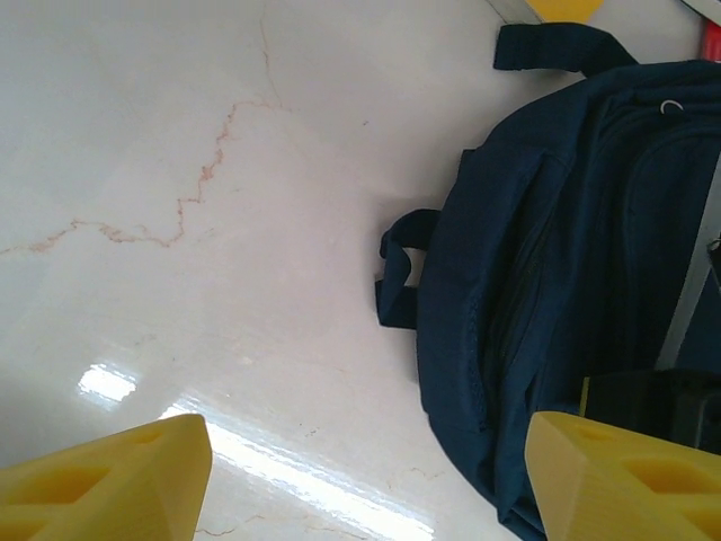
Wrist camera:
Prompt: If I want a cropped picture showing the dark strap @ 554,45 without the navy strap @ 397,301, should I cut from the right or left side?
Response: left

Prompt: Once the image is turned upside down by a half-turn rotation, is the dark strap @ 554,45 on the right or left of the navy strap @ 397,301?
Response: left

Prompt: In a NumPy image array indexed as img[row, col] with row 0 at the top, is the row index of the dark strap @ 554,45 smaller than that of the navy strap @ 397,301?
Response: yes

